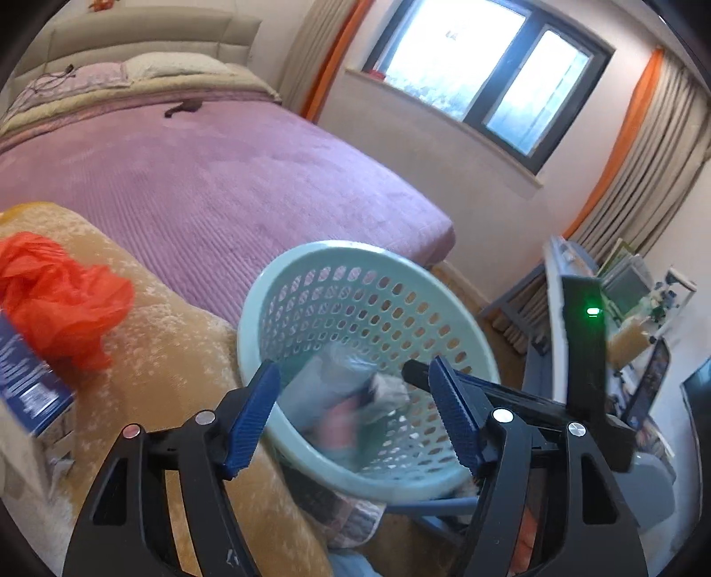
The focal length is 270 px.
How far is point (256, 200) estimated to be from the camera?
1.898 feet

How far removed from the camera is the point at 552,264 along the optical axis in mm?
934

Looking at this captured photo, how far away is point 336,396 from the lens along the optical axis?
0.924 ft

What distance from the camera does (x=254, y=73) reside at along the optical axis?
163.8 centimetres

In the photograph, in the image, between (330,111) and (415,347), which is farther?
(330,111)

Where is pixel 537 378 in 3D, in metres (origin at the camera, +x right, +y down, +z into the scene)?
(1.068, 0.497, 1.298)

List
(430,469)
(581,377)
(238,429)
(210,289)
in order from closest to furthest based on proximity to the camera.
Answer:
(238,429), (581,377), (430,469), (210,289)

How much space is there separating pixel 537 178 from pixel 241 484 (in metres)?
1.80

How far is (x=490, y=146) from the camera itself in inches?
52.73

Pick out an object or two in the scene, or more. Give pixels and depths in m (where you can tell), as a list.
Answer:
- orange plastic bag (58,298)
- cluttered desk (631,311)
- blue carton (27,382)
- purple-covered bed (231,178): 0.600 m
- window (480,71)
- tan blanket (169,355): 0.120 m

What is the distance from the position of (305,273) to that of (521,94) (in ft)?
6.15

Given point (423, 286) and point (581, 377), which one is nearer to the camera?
point (581, 377)

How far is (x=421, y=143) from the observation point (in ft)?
5.17

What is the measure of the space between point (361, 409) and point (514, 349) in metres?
1.74

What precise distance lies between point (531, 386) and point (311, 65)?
2.69 metres

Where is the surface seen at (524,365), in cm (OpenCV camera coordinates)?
(113.1, 48.1, 154.6)

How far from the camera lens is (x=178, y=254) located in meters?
0.39

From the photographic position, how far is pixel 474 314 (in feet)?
5.54
